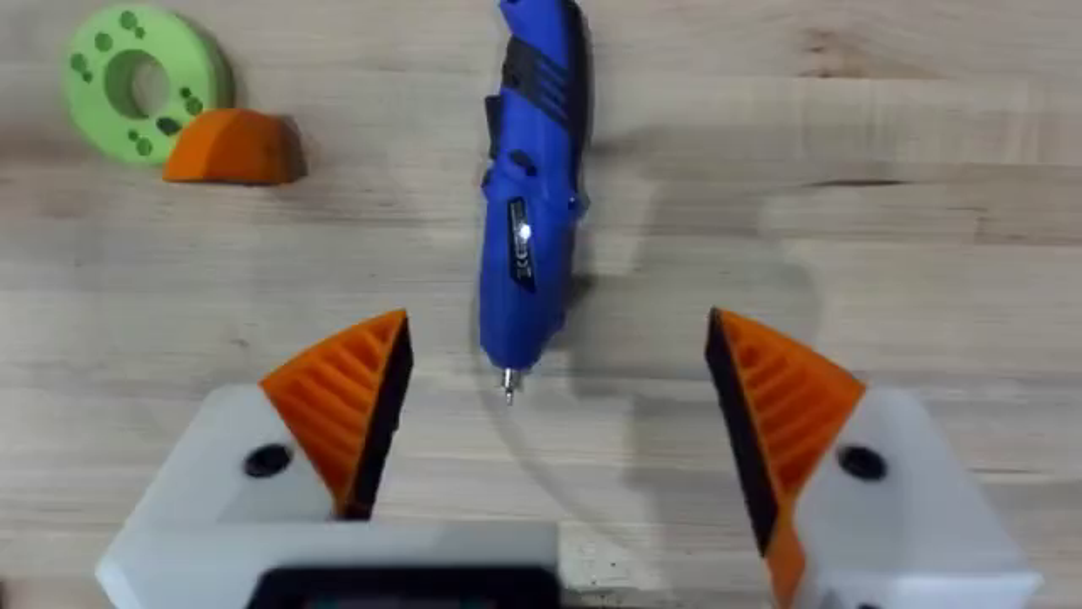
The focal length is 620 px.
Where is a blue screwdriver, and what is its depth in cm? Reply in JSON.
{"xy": [538, 109], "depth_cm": 32.3}
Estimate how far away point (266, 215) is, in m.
0.377
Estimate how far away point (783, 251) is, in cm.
36.6
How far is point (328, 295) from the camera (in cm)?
38.3
